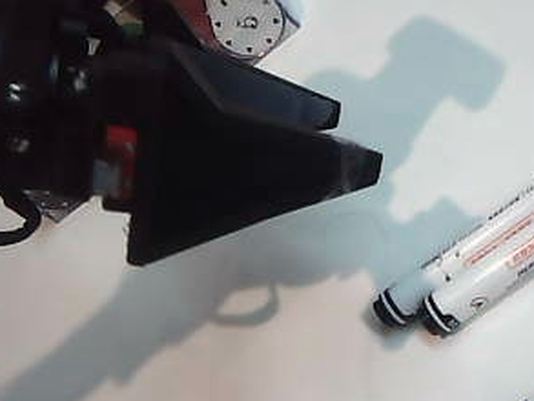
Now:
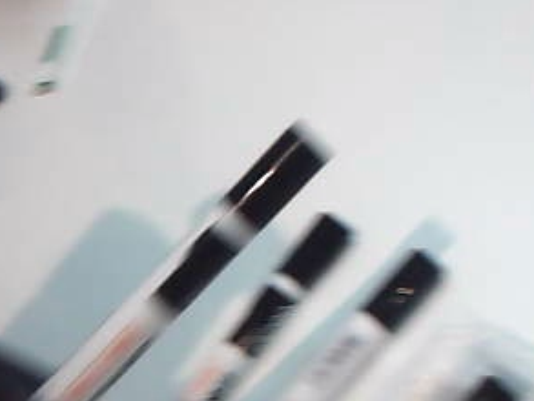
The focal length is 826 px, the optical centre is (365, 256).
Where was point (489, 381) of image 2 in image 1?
out of view
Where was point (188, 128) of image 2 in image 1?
out of view
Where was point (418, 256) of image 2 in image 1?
out of view
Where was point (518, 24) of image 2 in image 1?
out of view
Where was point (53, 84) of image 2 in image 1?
out of view
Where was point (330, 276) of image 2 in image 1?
out of view
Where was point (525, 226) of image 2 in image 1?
out of view
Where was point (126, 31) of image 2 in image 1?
out of view
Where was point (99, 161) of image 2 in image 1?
out of view
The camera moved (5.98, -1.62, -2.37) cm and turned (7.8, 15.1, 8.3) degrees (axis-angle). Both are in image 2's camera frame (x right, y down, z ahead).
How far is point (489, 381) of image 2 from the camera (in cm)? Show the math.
Same point in image 1: out of view, so can't triangulate
Depth ≈ 26.6 cm
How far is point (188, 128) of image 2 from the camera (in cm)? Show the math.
Same point in image 1: out of view, so can't triangulate
Depth ≈ 41.8 cm
